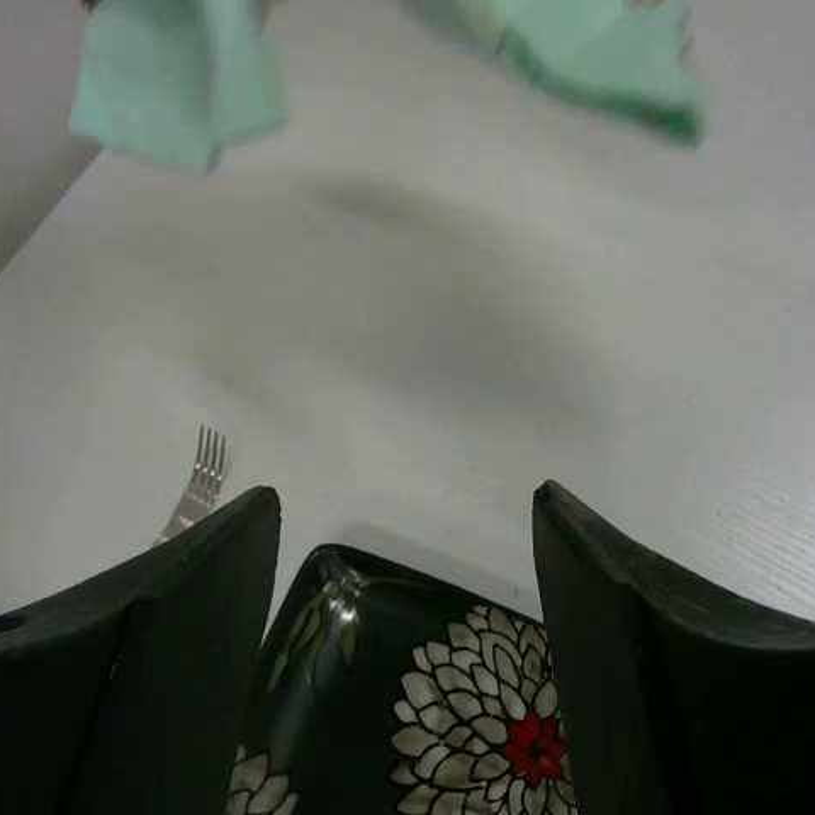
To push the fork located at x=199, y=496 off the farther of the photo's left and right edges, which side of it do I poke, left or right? left
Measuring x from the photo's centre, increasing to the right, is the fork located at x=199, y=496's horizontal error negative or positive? negative
